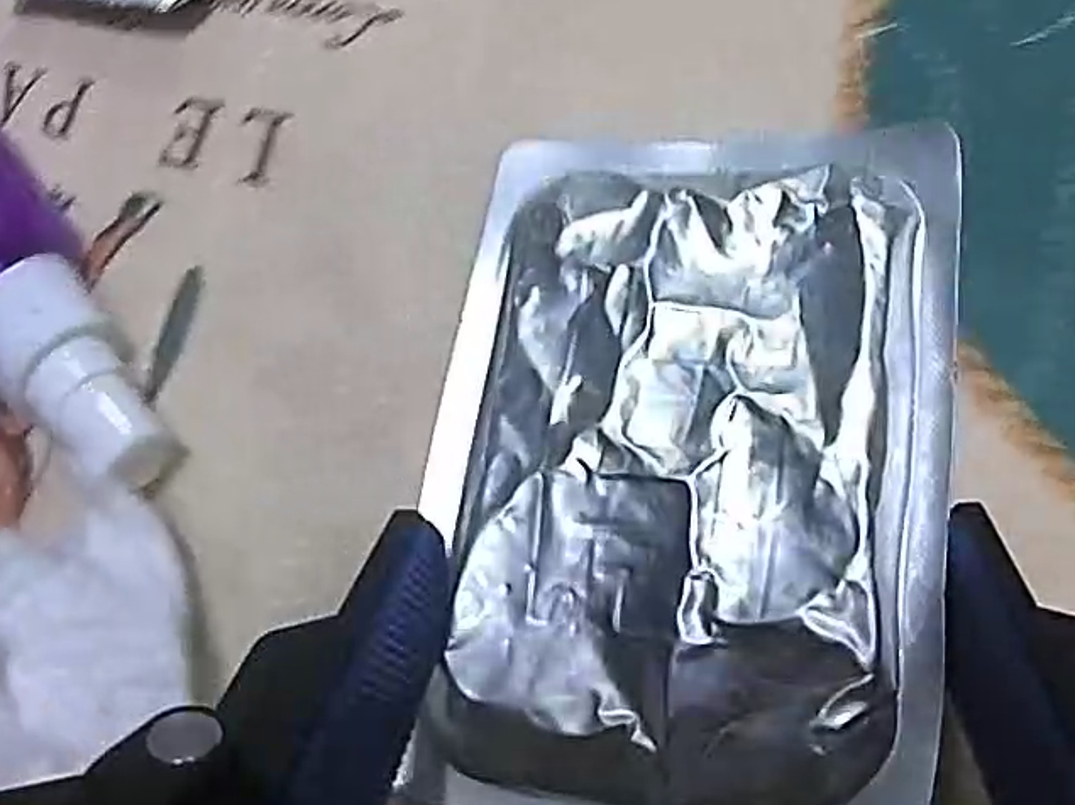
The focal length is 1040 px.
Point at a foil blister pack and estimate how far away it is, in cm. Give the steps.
Position in the image: (696, 415)
Edge pixels: (428, 464), (946, 502)
Span in the image = √((946 - 428)² + (502 - 464)²) = 519 px
Real span ≈ 6.5 cm
Distance = focal length · real span / span in the image = 1040 · 6.5 / 519 = 13.0 cm
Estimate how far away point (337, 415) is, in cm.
14.5
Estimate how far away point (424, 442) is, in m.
0.142
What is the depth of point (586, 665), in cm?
11.3
